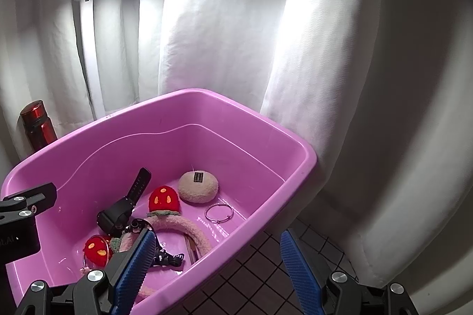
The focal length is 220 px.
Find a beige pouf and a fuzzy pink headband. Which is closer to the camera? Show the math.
Beige pouf: at (198, 187), depth ≈ 39.1 cm
Fuzzy pink headband: at (189, 227), depth ≈ 33.8 cm
Compare the depths: 33.8 < 39.1
Closer to the camera: fuzzy pink headband
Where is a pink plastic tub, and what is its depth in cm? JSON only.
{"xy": [301, 153], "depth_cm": 25.3}
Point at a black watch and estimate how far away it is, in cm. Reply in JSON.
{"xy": [122, 210], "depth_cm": 31.6}
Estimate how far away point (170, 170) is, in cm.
41.2
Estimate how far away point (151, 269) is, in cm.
31.2
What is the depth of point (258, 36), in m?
0.28
